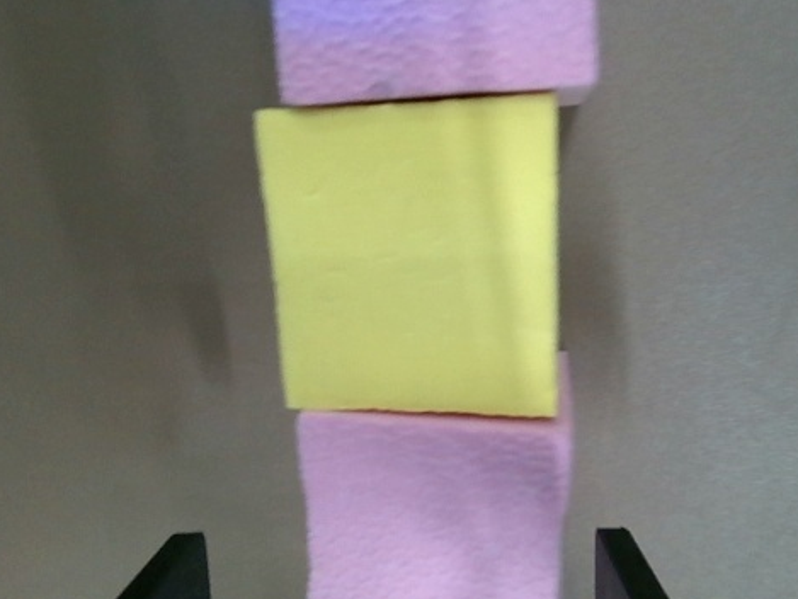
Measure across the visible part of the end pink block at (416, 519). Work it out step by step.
Real span ≈ 5.6 cm
Edges: (307, 519), (564, 519)
Span in the image = 564 − 307 = 257 px
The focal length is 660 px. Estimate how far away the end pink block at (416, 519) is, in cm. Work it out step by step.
Depth = focal length × real span ÷ span in the image = 660 × 5.6 ÷ 257 = 14.4 cm
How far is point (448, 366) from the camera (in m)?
0.134
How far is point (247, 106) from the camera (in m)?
0.191
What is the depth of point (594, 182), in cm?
18.0
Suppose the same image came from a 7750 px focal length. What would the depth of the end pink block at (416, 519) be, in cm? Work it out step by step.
Depth = focal length × real span ÷ span in the image = 7750 × 5.6 ÷ 257 = 168.9 cm
